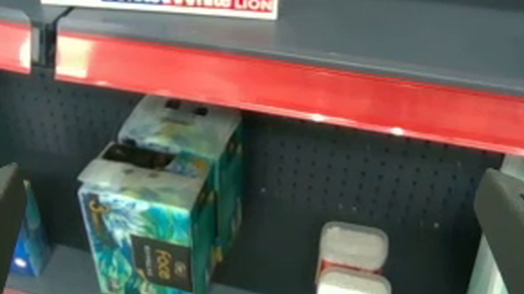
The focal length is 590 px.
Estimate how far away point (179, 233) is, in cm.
63.9
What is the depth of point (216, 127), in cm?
71.7
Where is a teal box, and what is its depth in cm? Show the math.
Pixel: (144, 192)
Edge pixels: (87, 229), (213, 229)
Size in the image = 213 - 87 = 126 px
Actual size: about 14.3 cm
Distance = focal length * actual size / size in the image = 590 * 14.3 / 126 = 67.0 cm
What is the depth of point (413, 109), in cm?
42.5
